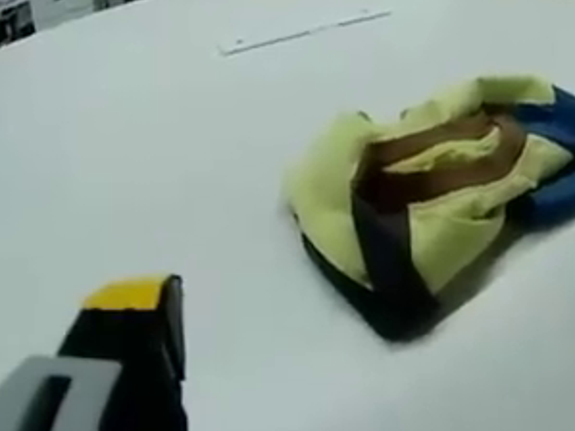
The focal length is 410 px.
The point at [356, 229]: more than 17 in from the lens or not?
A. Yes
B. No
B.

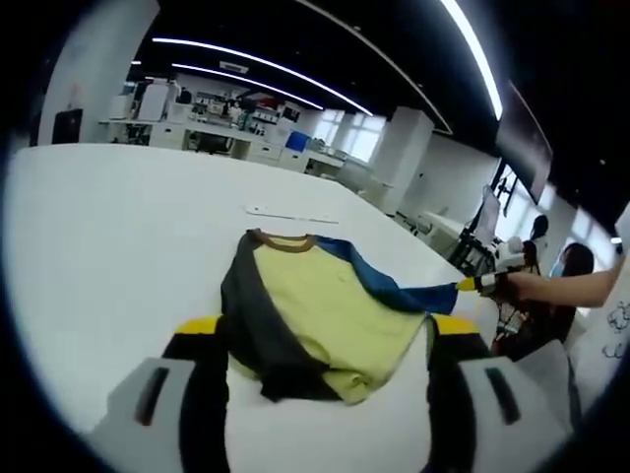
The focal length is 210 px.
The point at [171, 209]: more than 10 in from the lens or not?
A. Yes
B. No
A.

